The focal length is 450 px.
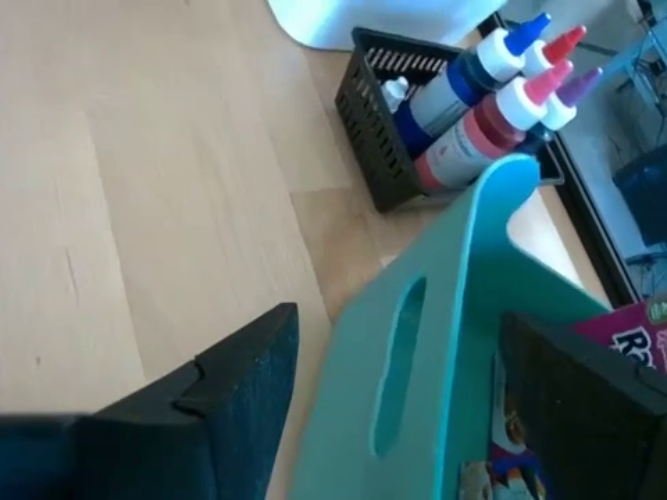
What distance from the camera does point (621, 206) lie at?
243.8 cm

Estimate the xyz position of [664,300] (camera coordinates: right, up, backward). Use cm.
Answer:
(15.6, -2.4, -20.1)

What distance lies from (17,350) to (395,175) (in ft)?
0.63

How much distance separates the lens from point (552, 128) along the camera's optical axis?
27.5 centimetres

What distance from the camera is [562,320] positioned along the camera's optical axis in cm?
25.5

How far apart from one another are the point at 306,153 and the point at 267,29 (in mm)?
96

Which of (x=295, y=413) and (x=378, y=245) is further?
(x=378, y=245)

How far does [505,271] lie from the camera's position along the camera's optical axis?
0.24 m

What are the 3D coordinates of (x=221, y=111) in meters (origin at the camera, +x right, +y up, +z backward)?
(-0.063, 0.078, -0.260)

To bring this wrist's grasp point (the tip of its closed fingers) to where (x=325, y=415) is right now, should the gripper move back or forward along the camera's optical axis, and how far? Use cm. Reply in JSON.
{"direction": "forward", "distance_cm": 8.7}

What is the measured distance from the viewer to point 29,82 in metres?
0.21

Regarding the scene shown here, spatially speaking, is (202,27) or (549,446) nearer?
(549,446)

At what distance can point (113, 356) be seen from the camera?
187 millimetres

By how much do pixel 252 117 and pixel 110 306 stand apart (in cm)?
13.4

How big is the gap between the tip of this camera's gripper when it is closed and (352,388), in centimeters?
8.6

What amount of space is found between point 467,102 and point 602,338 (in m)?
0.16

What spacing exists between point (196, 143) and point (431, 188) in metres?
0.15

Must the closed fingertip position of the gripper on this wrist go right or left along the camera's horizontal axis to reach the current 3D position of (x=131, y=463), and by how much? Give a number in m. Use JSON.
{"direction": "left", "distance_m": 0.036}

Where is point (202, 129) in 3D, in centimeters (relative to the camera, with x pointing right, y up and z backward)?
(-7.1, 6.5, -24.8)

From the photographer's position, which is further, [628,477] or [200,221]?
[200,221]

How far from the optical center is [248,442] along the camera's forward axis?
0.07m

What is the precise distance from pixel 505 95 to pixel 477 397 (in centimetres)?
17.7

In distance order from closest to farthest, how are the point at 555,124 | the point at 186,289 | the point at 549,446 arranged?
the point at 549,446 < the point at 186,289 < the point at 555,124

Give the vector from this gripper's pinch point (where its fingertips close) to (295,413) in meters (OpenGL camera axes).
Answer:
(-0.035, -0.059, -0.105)

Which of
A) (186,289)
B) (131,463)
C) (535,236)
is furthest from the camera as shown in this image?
(535,236)

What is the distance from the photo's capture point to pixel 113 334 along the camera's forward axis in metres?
0.19

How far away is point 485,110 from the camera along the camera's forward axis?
257mm
